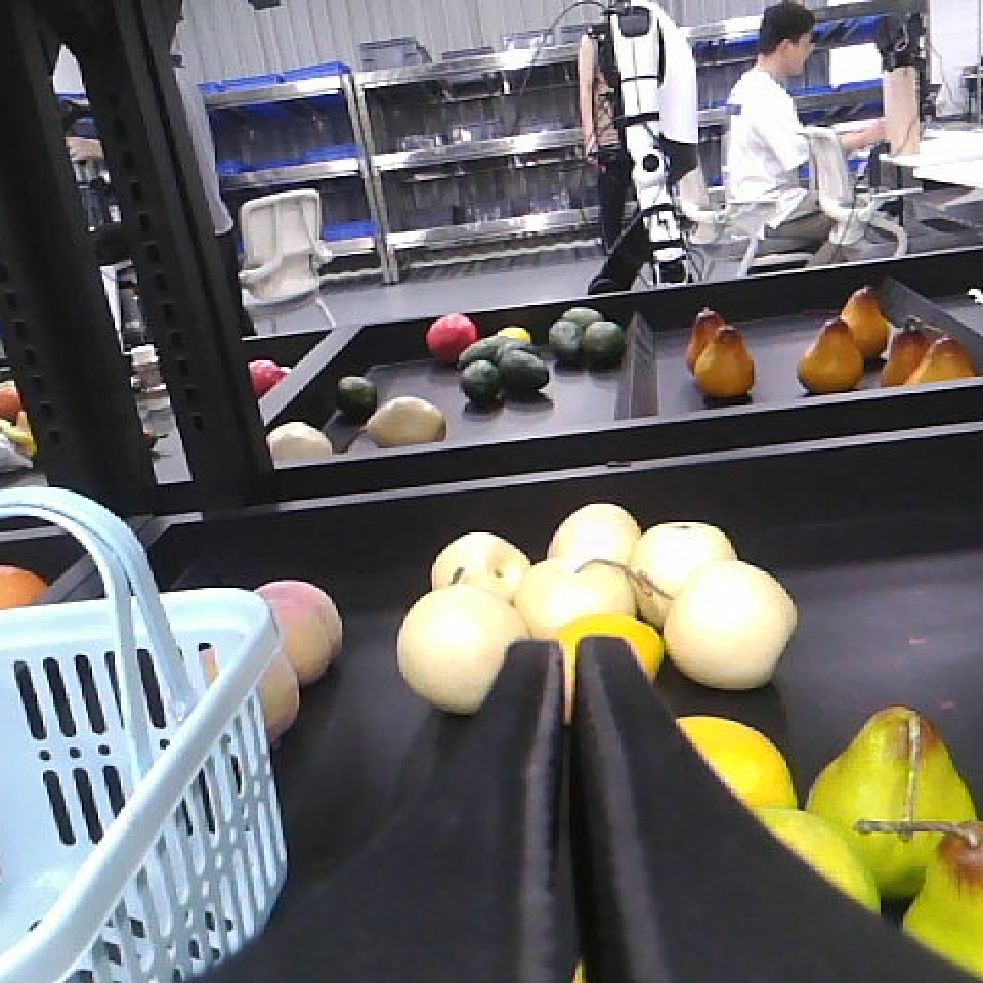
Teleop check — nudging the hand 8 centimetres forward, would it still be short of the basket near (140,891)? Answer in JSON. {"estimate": true}
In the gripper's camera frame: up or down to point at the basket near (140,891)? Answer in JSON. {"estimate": "down"}
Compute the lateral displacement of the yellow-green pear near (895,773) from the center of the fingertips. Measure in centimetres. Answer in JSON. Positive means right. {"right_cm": 14.9}
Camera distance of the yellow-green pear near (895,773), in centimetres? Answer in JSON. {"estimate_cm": 44.7}
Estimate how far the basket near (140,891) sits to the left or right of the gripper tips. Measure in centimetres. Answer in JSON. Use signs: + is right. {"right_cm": -14.9}
